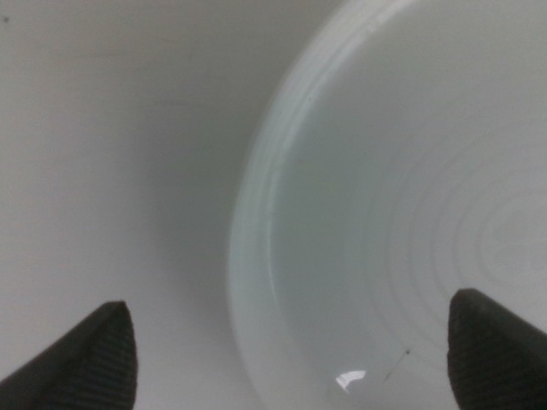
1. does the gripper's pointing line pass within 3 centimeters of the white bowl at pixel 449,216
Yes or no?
No.
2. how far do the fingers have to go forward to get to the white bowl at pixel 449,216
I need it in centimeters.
About 4.1 centimeters along the axis.
